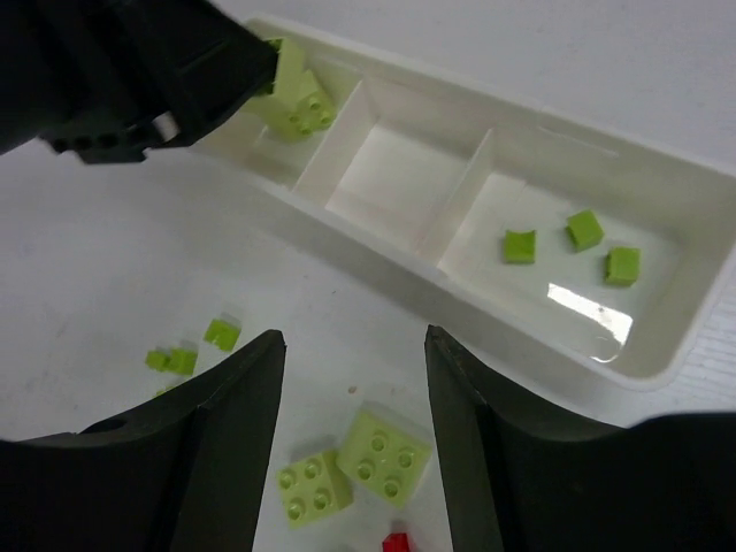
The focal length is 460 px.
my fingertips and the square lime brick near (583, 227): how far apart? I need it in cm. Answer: It measures 15.0 centimeters.
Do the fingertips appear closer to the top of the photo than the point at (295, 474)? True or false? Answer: True.
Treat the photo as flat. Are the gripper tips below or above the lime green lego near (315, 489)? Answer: The gripper tips appear above the lime green lego near (315, 489) in the photo.
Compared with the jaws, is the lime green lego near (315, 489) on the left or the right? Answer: The lime green lego near (315, 489)? left.
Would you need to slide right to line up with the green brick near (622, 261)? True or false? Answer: True.
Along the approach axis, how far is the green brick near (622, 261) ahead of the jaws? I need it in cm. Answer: Around 6.9 centimeters forward.
